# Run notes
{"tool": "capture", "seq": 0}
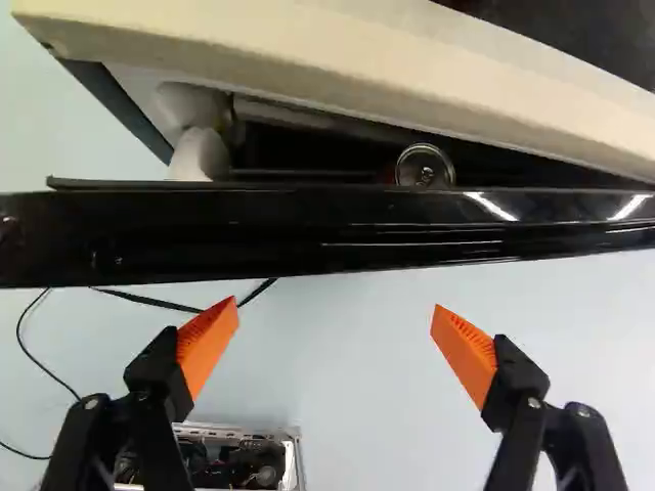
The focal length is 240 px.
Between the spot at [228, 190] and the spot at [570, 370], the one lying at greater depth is the spot at [570, 370].
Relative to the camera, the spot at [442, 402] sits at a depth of 1002 mm.
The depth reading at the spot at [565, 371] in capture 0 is 1143 mm.
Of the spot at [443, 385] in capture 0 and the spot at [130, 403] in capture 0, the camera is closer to the spot at [130, 403] in capture 0.
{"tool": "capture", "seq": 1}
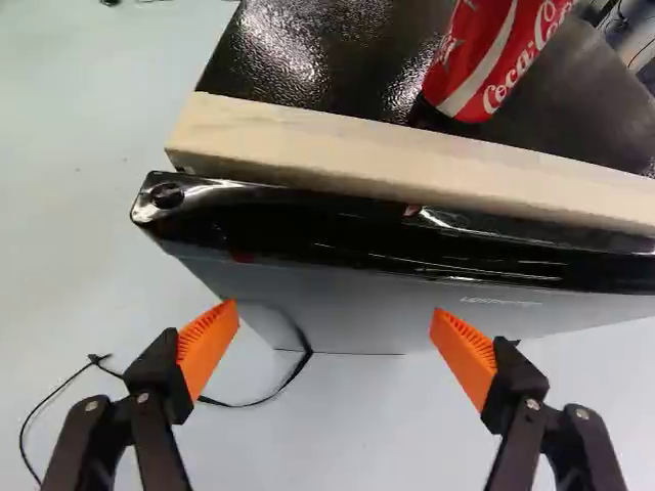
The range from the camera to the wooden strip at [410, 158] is 158 mm.
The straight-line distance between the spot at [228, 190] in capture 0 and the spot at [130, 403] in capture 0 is 104 mm.
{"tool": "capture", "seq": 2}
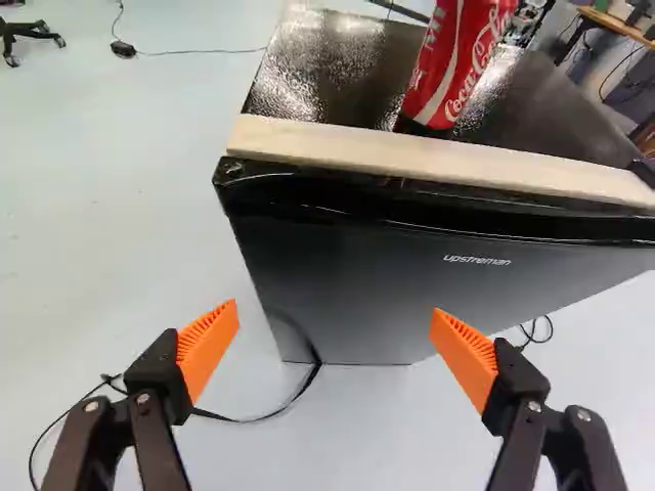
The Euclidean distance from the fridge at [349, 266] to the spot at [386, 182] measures 98 mm.
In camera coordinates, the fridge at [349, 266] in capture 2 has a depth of 266 mm.
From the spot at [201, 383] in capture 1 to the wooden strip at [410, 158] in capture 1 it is 182 mm.
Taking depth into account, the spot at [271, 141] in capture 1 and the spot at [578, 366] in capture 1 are 1437 mm apart.
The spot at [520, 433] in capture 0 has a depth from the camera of 92 mm.
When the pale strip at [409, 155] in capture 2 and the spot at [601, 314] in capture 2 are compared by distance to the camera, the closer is the pale strip at [409, 155] in capture 2.
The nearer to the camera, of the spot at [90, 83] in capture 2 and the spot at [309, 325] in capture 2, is the spot at [309, 325] in capture 2.
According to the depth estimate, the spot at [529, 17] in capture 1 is 118 mm from the camera.
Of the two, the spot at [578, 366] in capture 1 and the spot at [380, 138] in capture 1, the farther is the spot at [578, 366] in capture 1.
